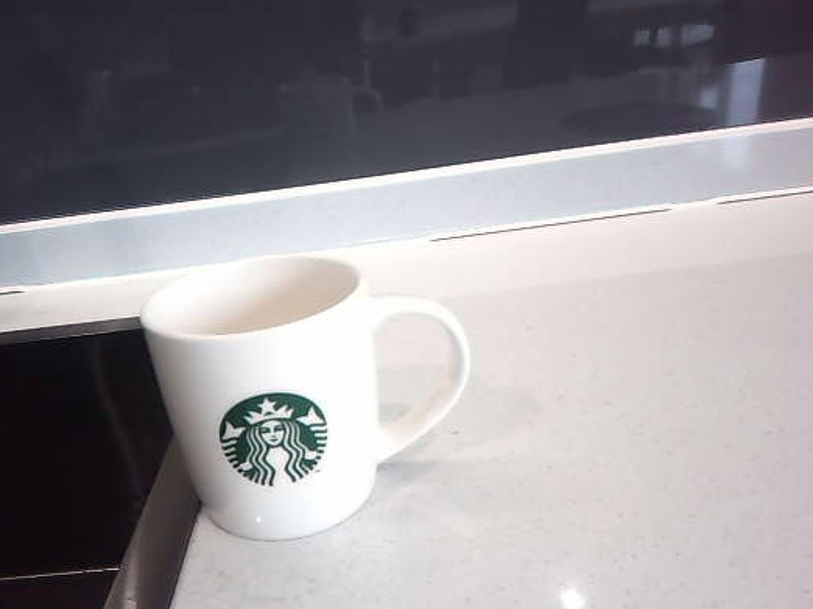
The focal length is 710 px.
I'd like to know the width of the white mug. Roughly is fine.
0.12 m
